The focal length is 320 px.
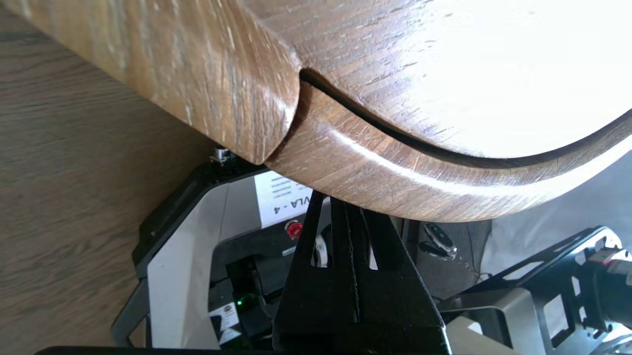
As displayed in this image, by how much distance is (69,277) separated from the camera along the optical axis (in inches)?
25.35

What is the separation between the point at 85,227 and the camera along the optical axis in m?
0.614

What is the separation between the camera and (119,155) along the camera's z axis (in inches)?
23.08

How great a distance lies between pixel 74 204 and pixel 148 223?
0.171m

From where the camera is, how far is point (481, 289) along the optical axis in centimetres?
41.0

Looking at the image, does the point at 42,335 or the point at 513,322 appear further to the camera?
the point at 42,335

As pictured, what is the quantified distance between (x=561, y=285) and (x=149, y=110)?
2.296ft

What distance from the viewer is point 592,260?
44.0 cm

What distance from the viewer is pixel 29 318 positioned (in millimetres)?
638

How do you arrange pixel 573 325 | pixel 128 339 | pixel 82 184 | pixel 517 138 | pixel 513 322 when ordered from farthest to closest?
pixel 82 184 > pixel 128 339 > pixel 573 325 > pixel 513 322 > pixel 517 138

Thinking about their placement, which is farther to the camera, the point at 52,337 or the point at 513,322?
the point at 52,337

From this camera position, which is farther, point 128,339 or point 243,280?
point 243,280

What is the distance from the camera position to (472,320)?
352mm

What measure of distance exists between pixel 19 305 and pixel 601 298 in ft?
3.194

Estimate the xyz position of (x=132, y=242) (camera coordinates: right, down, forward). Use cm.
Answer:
(-38.8, 13.3, 68.0)

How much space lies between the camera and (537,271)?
1.342ft

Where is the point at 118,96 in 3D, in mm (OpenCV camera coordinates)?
(-335, -142, 545)

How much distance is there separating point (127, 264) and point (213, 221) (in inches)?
15.02

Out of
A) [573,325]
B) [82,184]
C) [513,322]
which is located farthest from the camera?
[82,184]

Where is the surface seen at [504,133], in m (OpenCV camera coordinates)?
(0.062, -0.016, 0.105)

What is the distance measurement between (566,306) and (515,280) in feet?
0.328

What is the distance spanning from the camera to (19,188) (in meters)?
0.525

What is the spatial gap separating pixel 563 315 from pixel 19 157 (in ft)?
2.742
